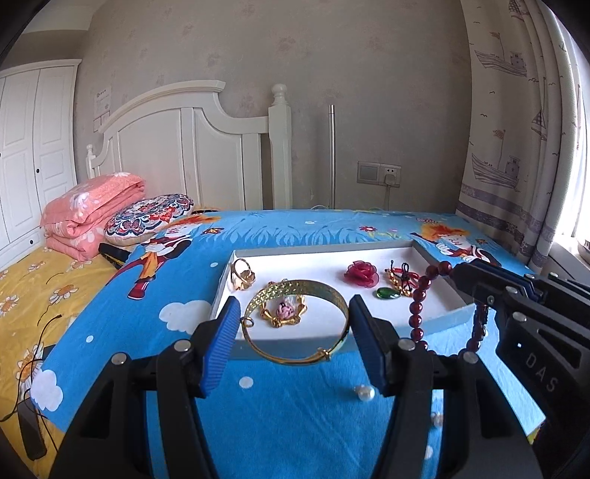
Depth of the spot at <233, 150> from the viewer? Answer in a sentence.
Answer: Seen from the camera, the spot at <233, 150> lies at a depth of 89.5 cm.
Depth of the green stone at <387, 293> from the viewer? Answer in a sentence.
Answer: Seen from the camera, the green stone at <387, 293> lies at a depth of 26.7 cm.
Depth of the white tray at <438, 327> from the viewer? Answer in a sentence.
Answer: Seen from the camera, the white tray at <438, 327> lies at a depth of 20.2 cm.
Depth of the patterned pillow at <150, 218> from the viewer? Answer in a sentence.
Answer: Seen from the camera, the patterned pillow at <150, 218> lies at a depth of 64.2 cm.
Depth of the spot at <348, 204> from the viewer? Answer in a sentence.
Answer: Seen from the camera, the spot at <348, 204> lies at a depth of 92.0 cm.
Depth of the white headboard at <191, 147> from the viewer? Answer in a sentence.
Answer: Seen from the camera, the white headboard at <191, 147> lies at a depth of 92.8 cm.
